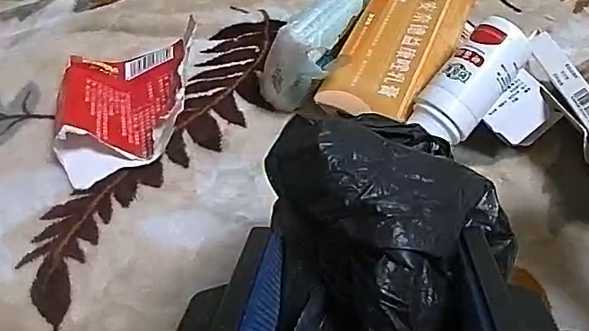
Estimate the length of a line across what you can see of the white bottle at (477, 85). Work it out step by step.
Real span ≈ 2.9 cm
Endpoints: (447, 61), (496, 100)
Span in the image = sqrt((496 - 447)^2 + (100 - 61)^2) = 63 px
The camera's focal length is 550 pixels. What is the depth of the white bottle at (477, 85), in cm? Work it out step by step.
Depth = focal length * real span / span in the image = 550 * 2.9 / 63 = 25.3 cm
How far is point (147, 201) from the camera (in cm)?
21.9
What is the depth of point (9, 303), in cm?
16.5
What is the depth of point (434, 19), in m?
0.275
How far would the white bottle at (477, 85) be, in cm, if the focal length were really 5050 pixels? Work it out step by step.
Depth = focal length * real span / span in the image = 5050 * 2.9 / 63 = 232.5 cm
